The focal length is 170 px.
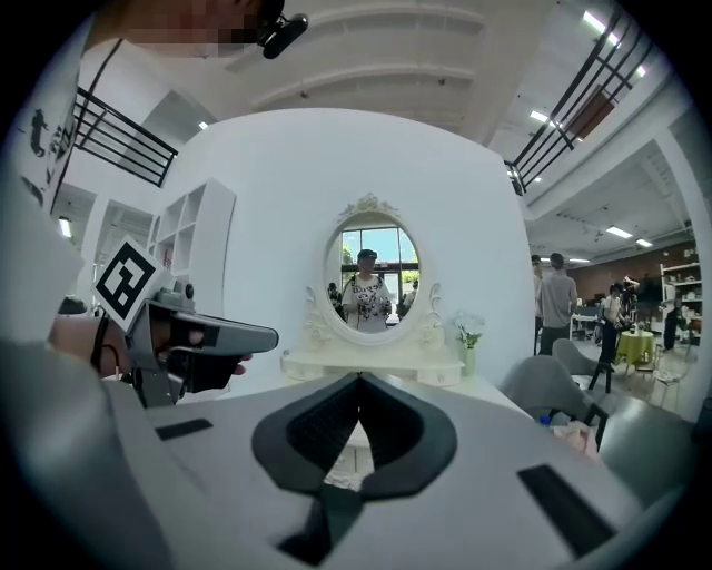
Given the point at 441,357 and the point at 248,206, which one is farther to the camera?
the point at 248,206

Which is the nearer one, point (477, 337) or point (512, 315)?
point (477, 337)

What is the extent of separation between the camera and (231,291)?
2.998 feet

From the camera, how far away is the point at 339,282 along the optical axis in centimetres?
80.6

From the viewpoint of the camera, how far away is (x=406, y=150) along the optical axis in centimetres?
79.3

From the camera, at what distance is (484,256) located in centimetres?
70.8

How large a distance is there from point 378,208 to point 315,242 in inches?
13.78

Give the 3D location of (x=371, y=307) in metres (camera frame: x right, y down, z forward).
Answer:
(0.059, 0.096, 0.772)

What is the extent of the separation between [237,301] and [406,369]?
0.999 metres

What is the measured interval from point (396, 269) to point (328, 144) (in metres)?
0.895

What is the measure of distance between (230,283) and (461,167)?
155.6 cm

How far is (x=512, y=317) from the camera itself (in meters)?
0.675

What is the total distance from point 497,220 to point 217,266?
66.10 inches

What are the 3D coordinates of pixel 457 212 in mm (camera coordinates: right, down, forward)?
(501, -379, 735)

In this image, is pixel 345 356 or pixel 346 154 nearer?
pixel 345 356

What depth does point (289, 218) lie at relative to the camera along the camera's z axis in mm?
852

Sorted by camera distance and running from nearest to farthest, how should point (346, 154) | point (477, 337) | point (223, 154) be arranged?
1. point (477, 337)
2. point (346, 154)
3. point (223, 154)

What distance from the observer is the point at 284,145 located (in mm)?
916

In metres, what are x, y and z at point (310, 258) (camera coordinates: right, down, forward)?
(-0.235, -0.141, 0.811)

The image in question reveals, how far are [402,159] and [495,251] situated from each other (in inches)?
27.51

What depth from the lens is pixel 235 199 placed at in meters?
0.967

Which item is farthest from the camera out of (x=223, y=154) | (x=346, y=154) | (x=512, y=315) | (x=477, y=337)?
(x=223, y=154)

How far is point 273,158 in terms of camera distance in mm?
921
